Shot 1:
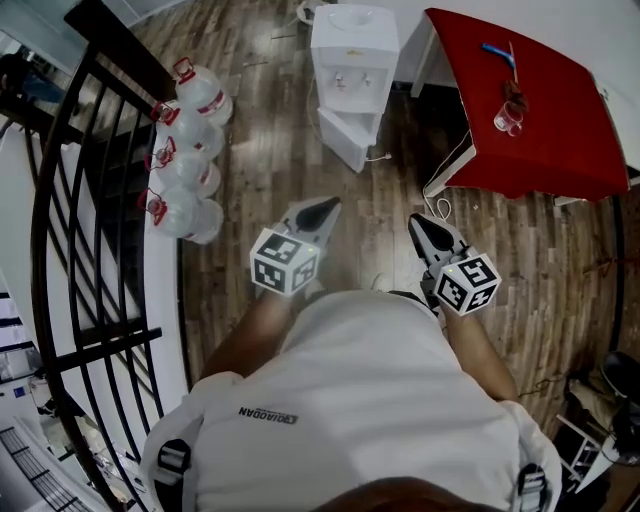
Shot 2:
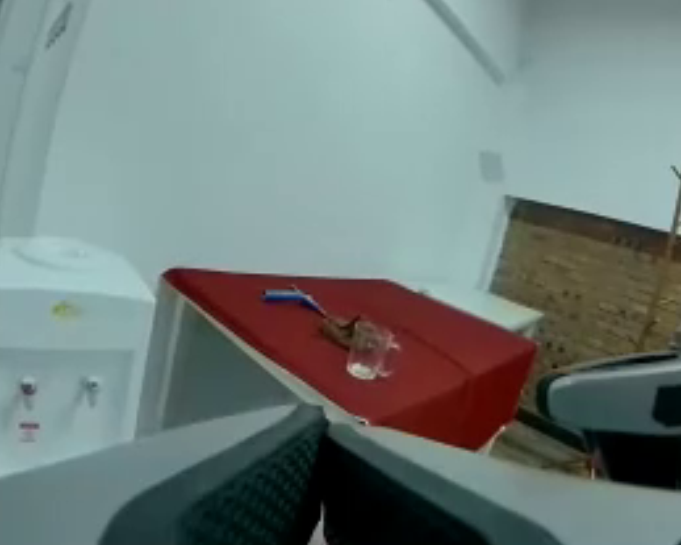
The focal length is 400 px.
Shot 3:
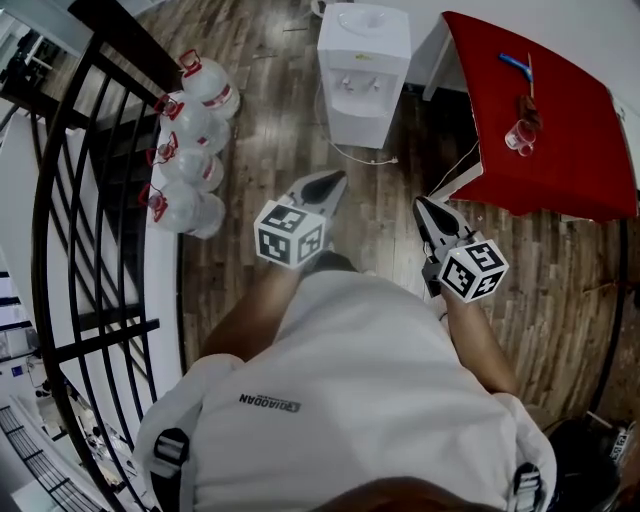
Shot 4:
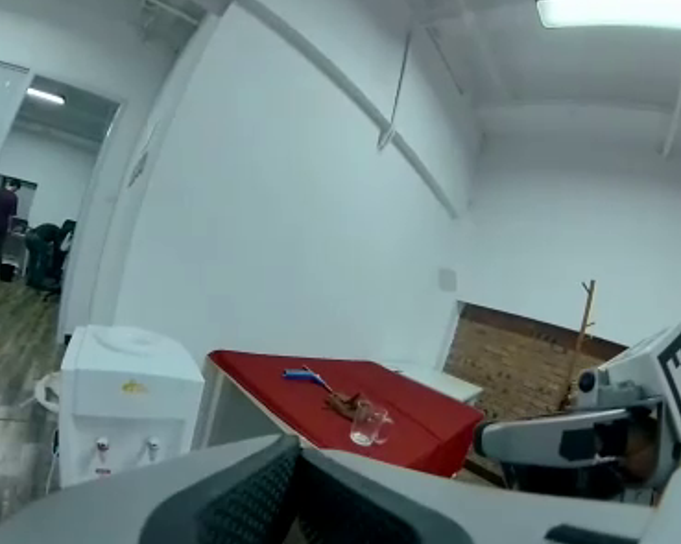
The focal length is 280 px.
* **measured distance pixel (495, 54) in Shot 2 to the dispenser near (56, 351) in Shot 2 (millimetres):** 2625
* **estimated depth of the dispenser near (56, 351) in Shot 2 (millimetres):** 560
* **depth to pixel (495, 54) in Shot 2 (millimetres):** 2178
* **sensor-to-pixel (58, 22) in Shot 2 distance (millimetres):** 1114
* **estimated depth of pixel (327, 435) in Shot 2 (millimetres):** 101
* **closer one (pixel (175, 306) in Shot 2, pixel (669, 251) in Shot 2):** pixel (175, 306) in Shot 2
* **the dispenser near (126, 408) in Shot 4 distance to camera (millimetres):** 404
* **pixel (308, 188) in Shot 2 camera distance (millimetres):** 1463
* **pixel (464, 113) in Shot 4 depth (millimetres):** 2433
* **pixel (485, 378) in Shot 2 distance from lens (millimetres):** 1039
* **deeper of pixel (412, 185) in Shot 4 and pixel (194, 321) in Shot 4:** pixel (412, 185) in Shot 4
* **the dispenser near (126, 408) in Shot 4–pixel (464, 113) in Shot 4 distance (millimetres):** 3106
